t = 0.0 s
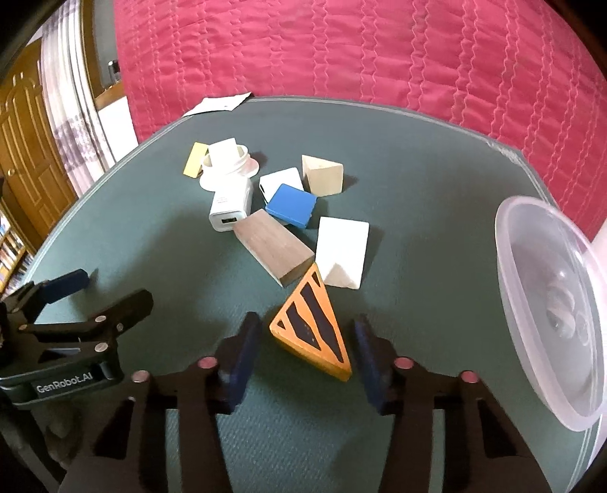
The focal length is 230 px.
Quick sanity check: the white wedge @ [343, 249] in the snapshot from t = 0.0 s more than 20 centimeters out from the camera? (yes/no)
no
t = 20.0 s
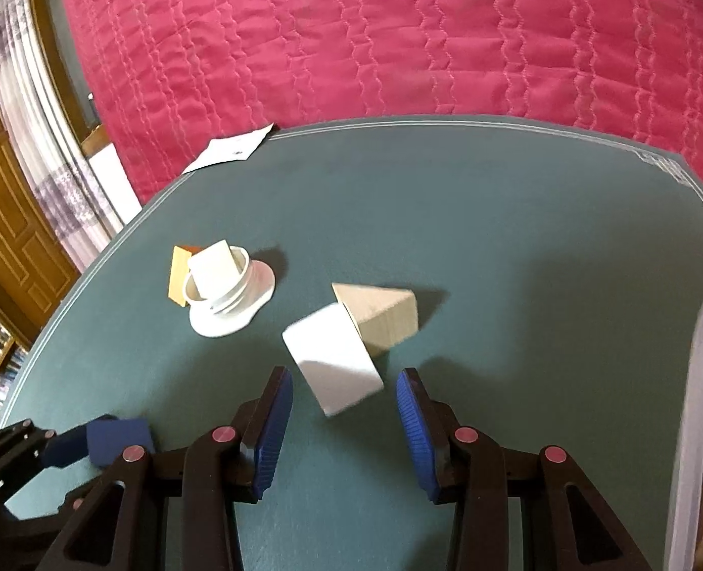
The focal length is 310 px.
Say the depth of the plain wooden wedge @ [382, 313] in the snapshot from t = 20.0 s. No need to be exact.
13 centimeters
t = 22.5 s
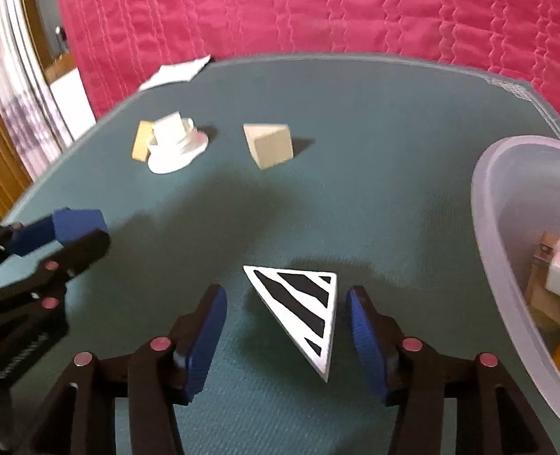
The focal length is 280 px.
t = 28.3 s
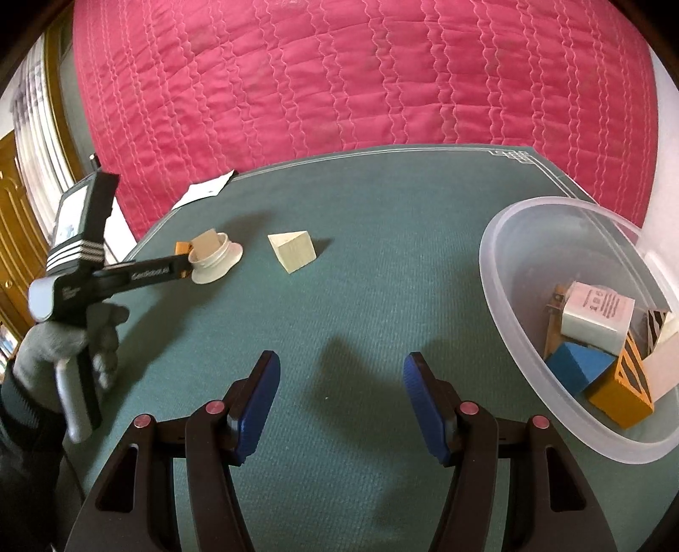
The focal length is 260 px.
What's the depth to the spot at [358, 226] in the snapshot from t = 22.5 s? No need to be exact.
16 centimeters
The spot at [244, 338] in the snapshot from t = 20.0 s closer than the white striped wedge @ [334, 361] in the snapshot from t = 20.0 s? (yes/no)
no
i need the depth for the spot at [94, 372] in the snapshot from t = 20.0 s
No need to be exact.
18 centimeters
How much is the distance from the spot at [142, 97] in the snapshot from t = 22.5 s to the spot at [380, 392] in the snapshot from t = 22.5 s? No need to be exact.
56 centimeters
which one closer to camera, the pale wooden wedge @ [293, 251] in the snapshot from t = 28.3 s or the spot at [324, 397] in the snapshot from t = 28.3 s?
the spot at [324, 397] in the snapshot from t = 28.3 s
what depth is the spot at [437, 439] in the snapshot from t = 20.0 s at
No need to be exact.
7 centimeters
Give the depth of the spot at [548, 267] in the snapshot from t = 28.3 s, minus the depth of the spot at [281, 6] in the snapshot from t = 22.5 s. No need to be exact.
-22 centimeters
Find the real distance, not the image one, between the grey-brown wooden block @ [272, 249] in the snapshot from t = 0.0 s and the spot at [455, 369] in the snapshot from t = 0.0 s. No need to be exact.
14 centimeters
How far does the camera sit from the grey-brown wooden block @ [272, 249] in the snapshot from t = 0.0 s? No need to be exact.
15 centimeters
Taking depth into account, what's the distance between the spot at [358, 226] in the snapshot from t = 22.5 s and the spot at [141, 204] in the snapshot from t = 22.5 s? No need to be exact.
17 centimeters
